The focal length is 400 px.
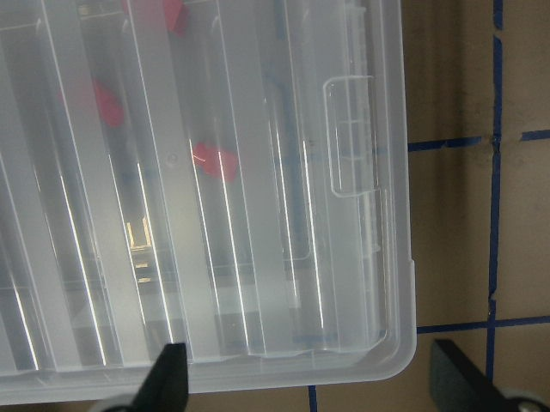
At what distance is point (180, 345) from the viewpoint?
0.466ft

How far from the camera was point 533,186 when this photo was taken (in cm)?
47.2

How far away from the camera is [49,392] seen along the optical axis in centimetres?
32.3

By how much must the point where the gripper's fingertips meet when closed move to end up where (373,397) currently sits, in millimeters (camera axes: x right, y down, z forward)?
(116, 206, 382)

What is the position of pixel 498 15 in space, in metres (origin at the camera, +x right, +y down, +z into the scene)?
(0.238, -0.206, 0.431)

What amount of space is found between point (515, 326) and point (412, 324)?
0.324 m

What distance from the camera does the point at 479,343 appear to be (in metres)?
0.520

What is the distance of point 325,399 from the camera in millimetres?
543

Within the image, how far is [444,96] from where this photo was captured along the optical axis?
1.479 ft

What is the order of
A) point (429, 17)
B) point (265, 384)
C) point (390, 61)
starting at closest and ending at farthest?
point (390, 61), point (265, 384), point (429, 17)

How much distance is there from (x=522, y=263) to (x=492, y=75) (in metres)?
0.232

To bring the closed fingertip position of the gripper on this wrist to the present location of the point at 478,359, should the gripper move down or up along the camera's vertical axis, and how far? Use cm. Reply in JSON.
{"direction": "down", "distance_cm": 14.7}

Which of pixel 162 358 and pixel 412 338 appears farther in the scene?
pixel 412 338

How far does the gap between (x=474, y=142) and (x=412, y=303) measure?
0.881 ft

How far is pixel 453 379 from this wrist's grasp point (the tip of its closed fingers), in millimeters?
56

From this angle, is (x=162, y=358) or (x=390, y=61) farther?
(x=390, y=61)

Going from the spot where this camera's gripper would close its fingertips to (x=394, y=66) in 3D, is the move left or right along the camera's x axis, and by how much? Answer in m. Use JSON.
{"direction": "right", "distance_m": 0.062}

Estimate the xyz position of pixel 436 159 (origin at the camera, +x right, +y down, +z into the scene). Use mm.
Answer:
(184, -52, 467)

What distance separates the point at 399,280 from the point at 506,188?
0.281 m

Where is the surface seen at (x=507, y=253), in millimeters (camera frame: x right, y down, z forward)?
(282, 63, 492)

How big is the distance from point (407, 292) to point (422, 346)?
29.3 centimetres

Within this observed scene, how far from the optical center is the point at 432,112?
0.455 metres

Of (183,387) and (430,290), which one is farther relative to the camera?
(430,290)

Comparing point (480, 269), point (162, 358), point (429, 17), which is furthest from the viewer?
point (480, 269)

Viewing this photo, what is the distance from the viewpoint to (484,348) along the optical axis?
1.711 ft

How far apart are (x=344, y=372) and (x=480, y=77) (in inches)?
13.88

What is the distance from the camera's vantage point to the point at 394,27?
249 millimetres
